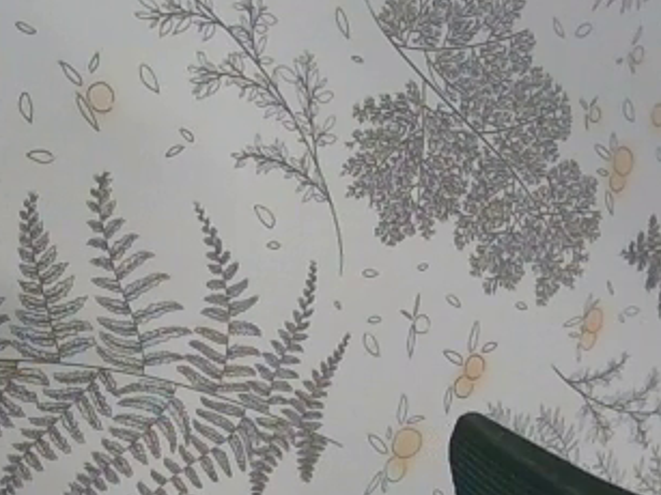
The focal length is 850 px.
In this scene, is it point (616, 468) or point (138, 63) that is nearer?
point (138, 63)

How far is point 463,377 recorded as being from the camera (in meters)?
0.301

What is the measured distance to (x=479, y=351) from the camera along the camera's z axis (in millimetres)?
303

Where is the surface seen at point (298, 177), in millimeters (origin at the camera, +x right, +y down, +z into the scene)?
(-10, -20, 249)

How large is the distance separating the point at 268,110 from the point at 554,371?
0.158 metres

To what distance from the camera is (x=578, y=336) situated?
33.3 centimetres

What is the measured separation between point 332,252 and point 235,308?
0.119 feet

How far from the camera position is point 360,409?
0.277 meters

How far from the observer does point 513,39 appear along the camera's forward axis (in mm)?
290

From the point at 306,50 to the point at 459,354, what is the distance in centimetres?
11.8

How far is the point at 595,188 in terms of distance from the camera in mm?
325

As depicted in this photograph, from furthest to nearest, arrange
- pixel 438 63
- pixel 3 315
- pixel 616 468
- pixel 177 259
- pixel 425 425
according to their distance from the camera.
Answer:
pixel 616 468 > pixel 425 425 > pixel 438 63 > pixel 177 259 > pixel 3 315

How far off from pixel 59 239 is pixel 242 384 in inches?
2.82

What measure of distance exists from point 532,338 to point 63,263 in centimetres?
18.0

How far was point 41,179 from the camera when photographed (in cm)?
20.5

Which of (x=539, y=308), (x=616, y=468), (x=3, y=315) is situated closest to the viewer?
(x=3, y=315)

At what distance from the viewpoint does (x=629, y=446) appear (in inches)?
14.31

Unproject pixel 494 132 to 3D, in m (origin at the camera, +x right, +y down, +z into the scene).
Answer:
(0.052, -0.037, 0.291)

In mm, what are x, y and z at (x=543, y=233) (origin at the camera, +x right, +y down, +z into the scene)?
(74, -4, 313)

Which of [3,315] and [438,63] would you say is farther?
[438,63]

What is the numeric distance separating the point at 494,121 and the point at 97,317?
5.79 inches

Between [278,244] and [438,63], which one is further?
[438,63]

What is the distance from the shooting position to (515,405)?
31.9cm
